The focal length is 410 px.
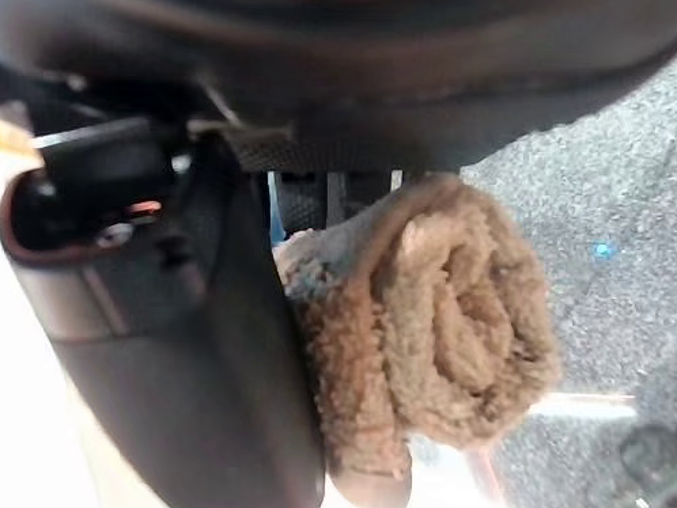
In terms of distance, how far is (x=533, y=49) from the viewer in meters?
0.05

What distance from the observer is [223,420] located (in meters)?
0.07

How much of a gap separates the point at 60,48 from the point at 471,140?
0.06 meters

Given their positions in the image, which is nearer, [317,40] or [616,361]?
[317,40]

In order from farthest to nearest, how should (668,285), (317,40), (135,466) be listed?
(668,285), (135,466), (317,40)

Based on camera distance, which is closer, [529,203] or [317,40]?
[317,40]

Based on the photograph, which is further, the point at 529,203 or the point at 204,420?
the point at 529,203

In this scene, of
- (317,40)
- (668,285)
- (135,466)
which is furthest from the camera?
(668,285)

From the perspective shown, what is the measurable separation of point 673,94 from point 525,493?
0.45 m

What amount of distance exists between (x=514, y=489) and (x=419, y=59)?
0.57 metres

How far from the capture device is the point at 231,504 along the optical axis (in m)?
0.08

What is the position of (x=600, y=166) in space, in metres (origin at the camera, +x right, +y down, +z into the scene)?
(0.273, -0.091, 0.450)

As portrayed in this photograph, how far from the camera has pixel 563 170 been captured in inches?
18.68

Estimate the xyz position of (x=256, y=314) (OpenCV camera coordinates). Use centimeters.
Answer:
(-1.4, 1.0, 6.7)

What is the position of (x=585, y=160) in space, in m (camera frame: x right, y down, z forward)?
(0.263, -0.098, 0.460)

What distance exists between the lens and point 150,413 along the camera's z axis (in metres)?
0.06

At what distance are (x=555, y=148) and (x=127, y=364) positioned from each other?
520 mm

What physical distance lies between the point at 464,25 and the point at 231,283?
0.04 metres

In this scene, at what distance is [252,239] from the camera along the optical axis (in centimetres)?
6.7

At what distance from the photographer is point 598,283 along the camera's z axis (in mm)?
450

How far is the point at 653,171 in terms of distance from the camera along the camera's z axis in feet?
1.37

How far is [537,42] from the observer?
4.9 cm

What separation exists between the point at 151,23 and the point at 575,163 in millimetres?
509
